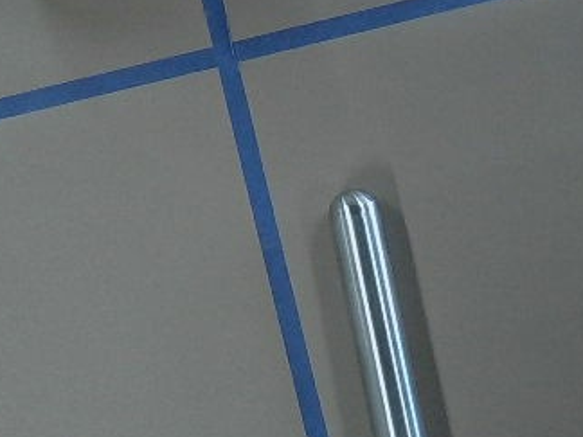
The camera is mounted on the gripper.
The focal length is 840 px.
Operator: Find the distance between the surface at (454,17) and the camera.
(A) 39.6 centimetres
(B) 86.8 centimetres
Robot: (A) 39.6 centimetres
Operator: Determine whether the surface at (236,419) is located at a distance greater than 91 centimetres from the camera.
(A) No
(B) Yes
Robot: (A) No
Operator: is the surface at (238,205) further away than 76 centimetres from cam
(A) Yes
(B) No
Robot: (B) No
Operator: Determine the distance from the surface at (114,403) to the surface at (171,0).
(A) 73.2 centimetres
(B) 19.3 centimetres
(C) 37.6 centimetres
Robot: (B) 19.3 centimetres
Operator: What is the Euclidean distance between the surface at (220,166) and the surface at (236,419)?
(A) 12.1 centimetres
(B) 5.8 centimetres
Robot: (A) 12.1 centimetres
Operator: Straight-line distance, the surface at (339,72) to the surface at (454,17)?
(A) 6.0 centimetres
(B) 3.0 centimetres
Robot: (A) 6.0 centimetres
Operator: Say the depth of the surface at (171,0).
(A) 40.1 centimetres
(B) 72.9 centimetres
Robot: (A) 40.1 centimetres
